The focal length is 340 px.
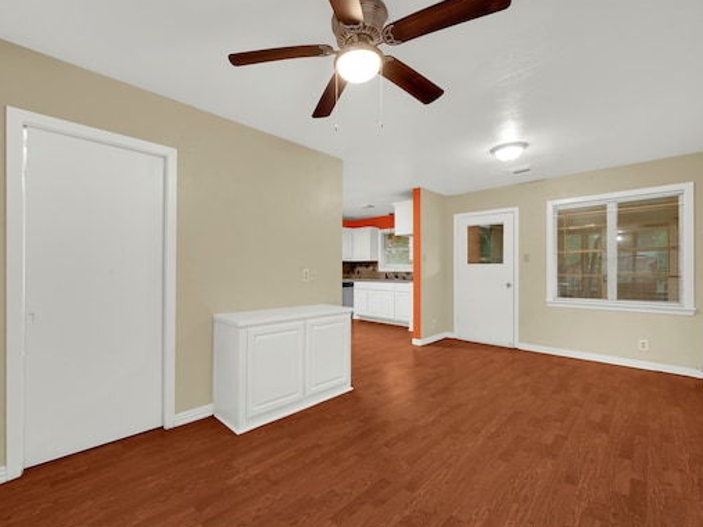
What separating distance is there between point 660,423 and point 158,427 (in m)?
3.75

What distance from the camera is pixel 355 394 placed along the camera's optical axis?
10.3 ft

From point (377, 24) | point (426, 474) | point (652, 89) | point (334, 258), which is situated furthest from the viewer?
point (334, 258)

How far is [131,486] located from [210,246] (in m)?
1.60

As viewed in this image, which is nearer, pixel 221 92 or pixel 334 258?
pixel 221 92

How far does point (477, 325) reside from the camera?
5.43 meters

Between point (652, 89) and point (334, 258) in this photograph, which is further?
point (334, 258)

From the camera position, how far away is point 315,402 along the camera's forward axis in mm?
2863

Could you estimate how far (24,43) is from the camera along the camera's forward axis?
67.6 inches

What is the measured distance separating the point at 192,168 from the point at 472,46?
2007 millimetres

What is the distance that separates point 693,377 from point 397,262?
4879 millimetres

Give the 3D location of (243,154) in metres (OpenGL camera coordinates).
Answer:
(-0.94, 0.93, -2.80)

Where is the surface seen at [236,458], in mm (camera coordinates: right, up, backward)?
(-722, -1208, -2015)

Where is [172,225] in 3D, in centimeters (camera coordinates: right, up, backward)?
(-131, 28, -233)

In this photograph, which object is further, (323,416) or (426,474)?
(323,416)

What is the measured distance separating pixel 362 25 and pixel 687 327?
15.3 ft

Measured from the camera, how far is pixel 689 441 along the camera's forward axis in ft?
8.27

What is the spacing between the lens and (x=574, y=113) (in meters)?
2.84

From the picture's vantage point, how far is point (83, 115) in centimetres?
196

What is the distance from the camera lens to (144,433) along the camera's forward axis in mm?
2227

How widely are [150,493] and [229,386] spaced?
817mm

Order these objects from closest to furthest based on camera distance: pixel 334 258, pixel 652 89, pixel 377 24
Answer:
pixel 377 24 < pixel 652 89 < pixel 334 258

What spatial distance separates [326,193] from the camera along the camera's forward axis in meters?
3.59
